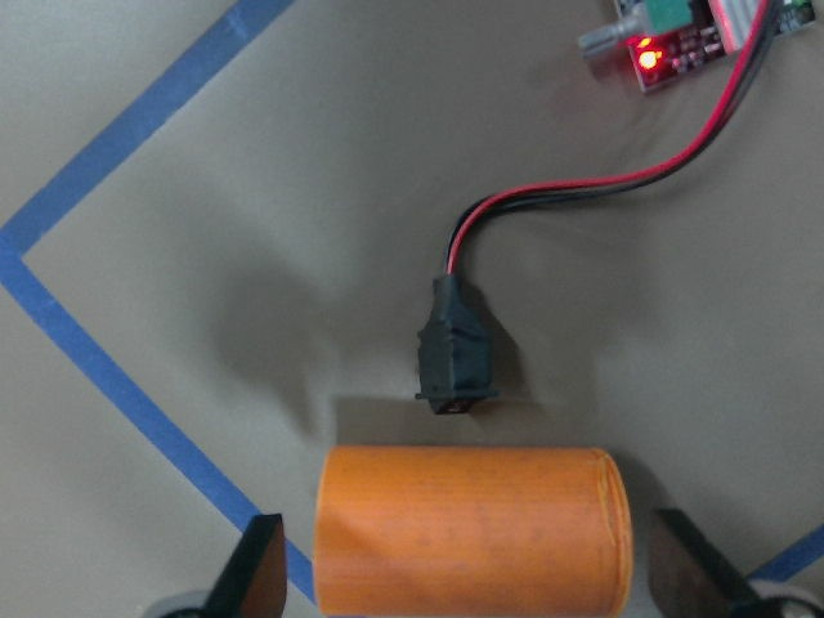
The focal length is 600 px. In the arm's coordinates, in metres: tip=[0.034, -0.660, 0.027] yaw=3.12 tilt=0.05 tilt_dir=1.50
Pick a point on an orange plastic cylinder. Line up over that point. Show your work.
Orange plastic cylinder: pixel (430, 531)
Spot straight below the gripper: (461, 525)
Gap right in the picture ≈ -0.008 m
Gap up in the picture ≈ 0.001 m
Picture right, in the arm's axes = (cos(yaw), sin(yaw)) = (cos(3.12), sin(3.12)) = (-1.000, 0.022)
Picture up, in the arm's axes = (-sin(yaw), cos(yaw)) = (-0.022, -1.000)
Move = gap right × picture right + gap up × picture up = -0.008 × (-1.000, 0.022) + 0.001 × (-0.022, -1.000) = (0.008, -0.001) m
Target = tip + move = (0.034, -0.660) + (0.008, -0.001) = (0.042, -0.661) m
Length of the move = √(0.008² + (-0.001)²) = 0.008 m
Already lined up (within 0.02 m)? 0.008 < 0.02, so yes
